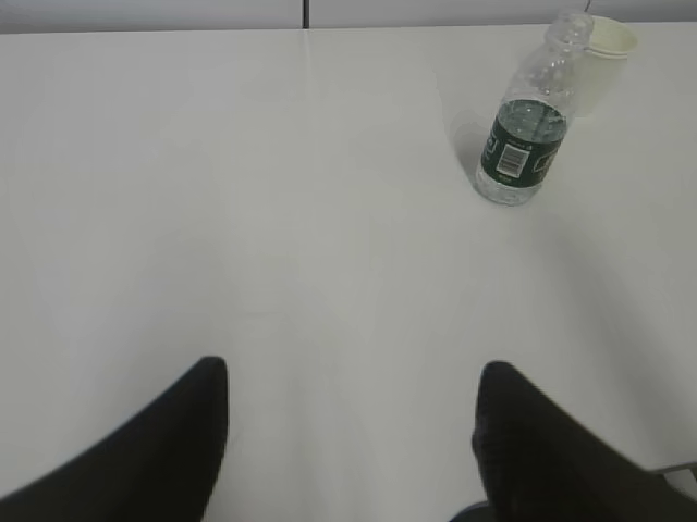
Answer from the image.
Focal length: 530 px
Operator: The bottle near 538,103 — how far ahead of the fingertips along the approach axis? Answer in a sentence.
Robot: The forward offset of the bottle near 538,103 from the gripper's fingertips along the approach axis is 12.8 inches.
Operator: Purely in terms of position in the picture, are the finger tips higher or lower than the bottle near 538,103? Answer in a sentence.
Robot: In the picture, the finger tips appear lower than the bottle near 538,103.
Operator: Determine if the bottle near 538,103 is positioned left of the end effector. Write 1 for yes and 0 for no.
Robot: 0
